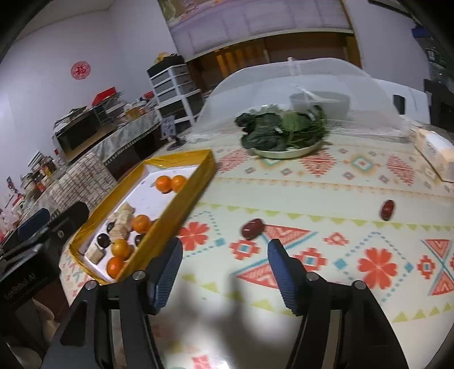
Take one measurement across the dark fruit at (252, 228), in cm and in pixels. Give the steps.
Real span ≈ 3.1 cm
Edges: (242, 235), (263, 222)
Apparent span = √((263 - 242)² + (235 - 222)²) = 25 px
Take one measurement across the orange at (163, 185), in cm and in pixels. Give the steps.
Real span ≈ 3.6 cm
Edges: (162, 175), (164, 193)
Apparent span = √((164 - 162)² + (193 - 175)²) = 18 px
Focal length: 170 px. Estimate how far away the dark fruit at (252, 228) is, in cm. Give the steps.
Depth = focal length × real span / apparent span = 170 × 3.1 / 25 = 21.1 cm
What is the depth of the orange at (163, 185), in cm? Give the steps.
Depth = focal length × real span / apparent span = 170 × 3.6 / 18 = 34.0 cm
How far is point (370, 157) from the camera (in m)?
0.25
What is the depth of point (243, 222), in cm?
23.7
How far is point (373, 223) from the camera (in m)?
0.16
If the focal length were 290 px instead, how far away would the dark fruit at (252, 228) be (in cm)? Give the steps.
Depth = focal length × real span / apparent span = 290 × 3.1 / 25 = 36.0 cm
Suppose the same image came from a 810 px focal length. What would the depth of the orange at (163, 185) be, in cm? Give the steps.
Depth = focal length × real span / apparent span = 810 × 3.6 / 18 = 162.0 cm
